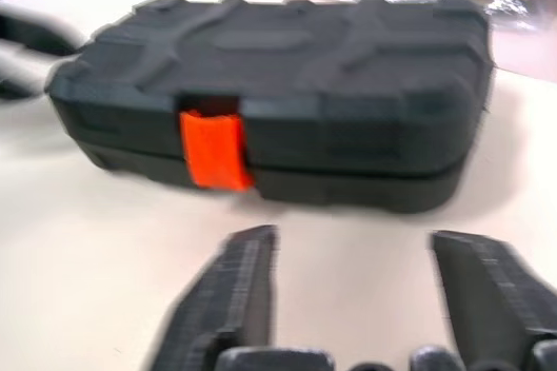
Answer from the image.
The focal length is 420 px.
What does the case measure lengthwise? (Unit: centimeters) Tell me briefly. Answer: The length of the case is about 21.8 cm.
What distance separates the case from the camera? (Unit: centimeters) Tell me briefly. Answer: The estimated depth of the case from the camera is 17.6 cm.
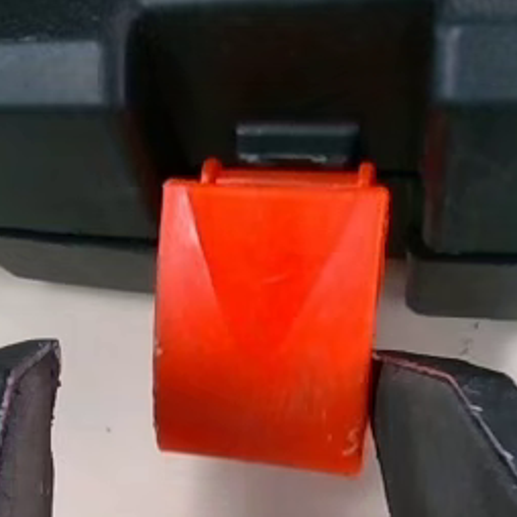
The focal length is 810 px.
What distance separates the latch from the camera? (Unit: centimeters) Tell me briefly. Answer: The estimated depth of the latch from the camera is 9.8 cm.
